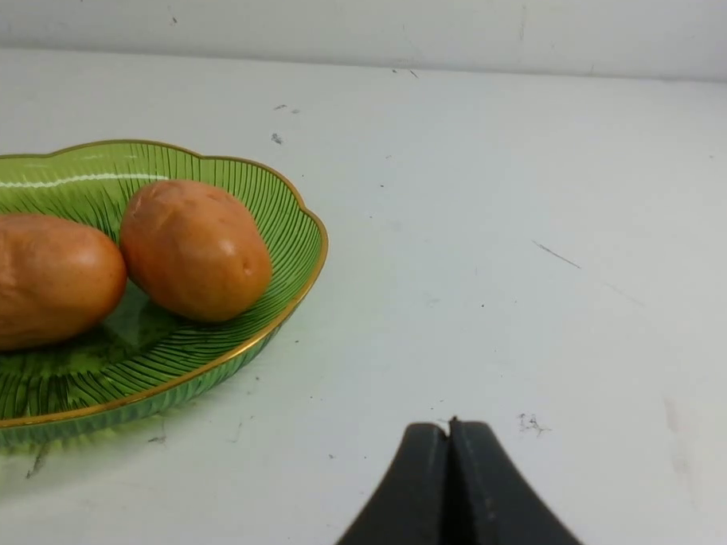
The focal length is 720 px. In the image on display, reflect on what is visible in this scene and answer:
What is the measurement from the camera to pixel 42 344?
341mm

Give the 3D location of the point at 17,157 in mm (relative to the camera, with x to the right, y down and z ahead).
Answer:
(-203, -67, 449)

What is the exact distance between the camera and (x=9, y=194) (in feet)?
1.44

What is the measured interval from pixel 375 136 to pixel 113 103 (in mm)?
227

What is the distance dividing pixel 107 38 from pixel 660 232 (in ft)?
1.84

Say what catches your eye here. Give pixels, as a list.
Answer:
- green plate [163, 372]

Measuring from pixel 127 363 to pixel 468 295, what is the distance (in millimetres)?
185

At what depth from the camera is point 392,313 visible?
0.40 meters

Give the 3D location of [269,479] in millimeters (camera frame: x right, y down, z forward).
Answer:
(-39, 87, 305)

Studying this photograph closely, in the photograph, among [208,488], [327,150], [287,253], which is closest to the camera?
[208,488]

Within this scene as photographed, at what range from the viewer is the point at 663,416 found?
0.33 m

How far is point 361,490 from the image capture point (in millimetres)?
300

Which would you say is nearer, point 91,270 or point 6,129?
point 91,270

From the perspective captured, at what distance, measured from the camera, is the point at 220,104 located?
2.136 ft

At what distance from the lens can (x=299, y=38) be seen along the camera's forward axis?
2.403ft

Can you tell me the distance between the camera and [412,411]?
1.111ft

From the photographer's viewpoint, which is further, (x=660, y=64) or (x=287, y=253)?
(x=660, y=64)

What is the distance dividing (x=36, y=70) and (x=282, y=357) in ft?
1.58
